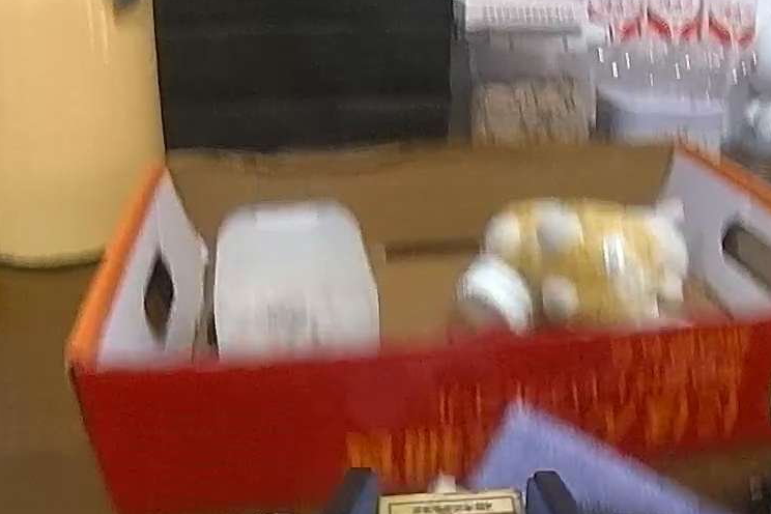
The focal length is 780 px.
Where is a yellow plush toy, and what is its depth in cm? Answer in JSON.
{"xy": [566, 262], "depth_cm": 33.5}
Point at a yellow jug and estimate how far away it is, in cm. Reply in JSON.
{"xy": [54, 13], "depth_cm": 39.6}
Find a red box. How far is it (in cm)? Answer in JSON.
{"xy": [192, 430], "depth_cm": 24.2}
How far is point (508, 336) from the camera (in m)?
0.25
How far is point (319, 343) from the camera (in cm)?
28.9
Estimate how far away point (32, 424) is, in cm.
31.0
